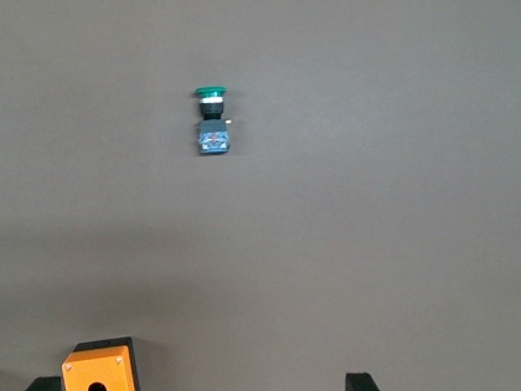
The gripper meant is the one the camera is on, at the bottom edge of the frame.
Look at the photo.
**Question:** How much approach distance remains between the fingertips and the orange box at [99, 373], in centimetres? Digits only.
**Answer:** 38

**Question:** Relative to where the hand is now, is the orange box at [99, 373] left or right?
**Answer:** left

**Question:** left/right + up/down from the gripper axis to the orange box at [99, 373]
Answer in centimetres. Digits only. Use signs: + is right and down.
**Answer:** [-15, 18]

